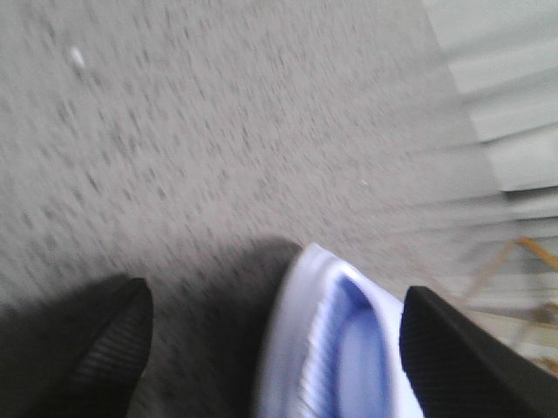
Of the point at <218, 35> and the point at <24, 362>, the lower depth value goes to the point at <24, 362>.
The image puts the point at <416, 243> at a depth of 14.0 inches.
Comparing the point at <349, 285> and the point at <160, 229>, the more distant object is the point at <349, 285>.
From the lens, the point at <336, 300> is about 5.9 inches away.
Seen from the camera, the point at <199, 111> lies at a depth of 6.2 inches.
